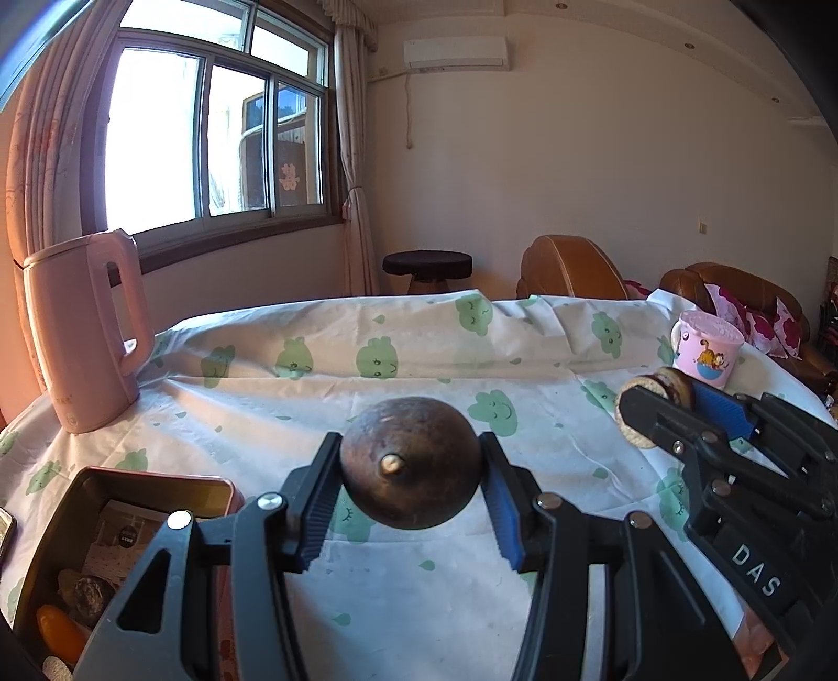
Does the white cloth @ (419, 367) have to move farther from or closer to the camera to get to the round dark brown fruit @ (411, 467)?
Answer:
Closer.
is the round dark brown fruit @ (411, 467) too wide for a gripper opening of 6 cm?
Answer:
No.
